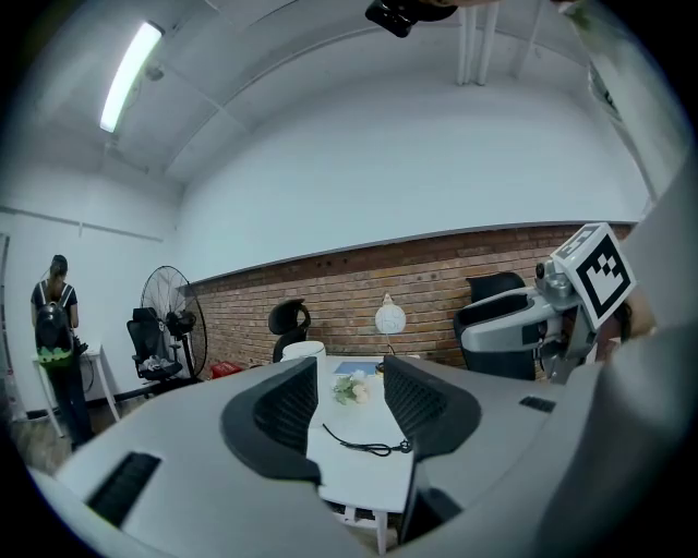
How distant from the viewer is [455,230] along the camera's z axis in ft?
2.582

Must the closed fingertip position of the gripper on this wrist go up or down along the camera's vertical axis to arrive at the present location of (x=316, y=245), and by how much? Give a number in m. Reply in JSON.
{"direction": "up", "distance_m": 0.255}

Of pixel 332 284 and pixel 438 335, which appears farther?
pixel 332 284

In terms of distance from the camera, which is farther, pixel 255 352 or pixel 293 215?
pixel 255 352

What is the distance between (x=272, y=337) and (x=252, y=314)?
0.913ft

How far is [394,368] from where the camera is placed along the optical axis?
0.086 meters

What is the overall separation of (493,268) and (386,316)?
759mm

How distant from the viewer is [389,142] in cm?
87.9

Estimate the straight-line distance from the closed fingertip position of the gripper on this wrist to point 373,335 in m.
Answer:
0.944

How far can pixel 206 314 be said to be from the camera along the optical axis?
149.8 centimetres

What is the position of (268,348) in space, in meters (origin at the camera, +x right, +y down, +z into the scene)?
(-0.681, 0.574, 1.214)

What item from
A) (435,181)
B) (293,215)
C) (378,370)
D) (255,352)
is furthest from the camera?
(255,352)

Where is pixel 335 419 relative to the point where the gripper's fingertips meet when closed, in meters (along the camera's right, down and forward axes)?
(-0.062, 0.410, 0.335)

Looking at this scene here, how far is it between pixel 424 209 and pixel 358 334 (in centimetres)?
83.9

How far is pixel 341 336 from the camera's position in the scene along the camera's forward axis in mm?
1052

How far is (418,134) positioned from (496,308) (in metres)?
1.192

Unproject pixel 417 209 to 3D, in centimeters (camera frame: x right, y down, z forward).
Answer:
(35.8, -37.8, 83.2)

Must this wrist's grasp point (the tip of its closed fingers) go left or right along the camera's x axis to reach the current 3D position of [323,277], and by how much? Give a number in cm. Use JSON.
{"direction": "left", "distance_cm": 20.2}

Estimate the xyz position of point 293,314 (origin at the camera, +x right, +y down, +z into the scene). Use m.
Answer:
(-0.310, 0.193, 0.845)

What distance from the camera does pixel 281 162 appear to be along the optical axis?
3.656 ft

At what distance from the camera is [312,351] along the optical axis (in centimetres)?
45.5

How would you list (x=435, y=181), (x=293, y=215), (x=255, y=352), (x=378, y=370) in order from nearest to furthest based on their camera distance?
(x=378, y=370), (x=435, y=181), (x=293, y=215), (x=255, y=352)

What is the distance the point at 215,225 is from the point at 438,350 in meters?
2.163

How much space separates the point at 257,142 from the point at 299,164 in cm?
76.2

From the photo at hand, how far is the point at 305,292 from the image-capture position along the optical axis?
114.2cm

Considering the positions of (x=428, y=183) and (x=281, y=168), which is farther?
(x=281, y=168)

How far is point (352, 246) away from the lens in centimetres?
94.6
